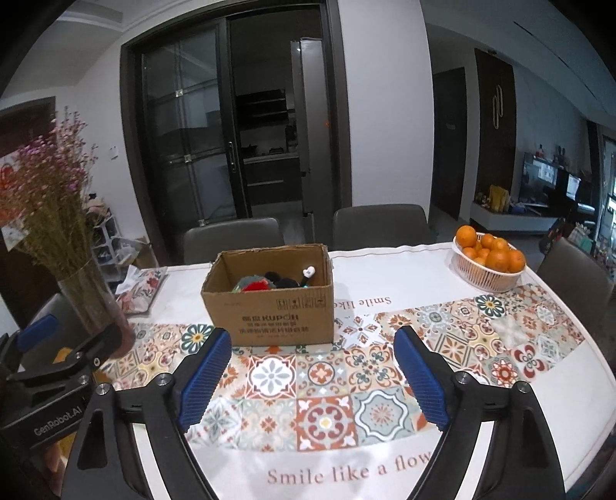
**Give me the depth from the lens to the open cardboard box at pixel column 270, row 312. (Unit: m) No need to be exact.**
About 0.4 m

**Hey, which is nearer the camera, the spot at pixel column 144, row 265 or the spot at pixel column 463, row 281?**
The spot at pixel column 463, row 281

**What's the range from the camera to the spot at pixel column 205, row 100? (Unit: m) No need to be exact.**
About 1.2 m

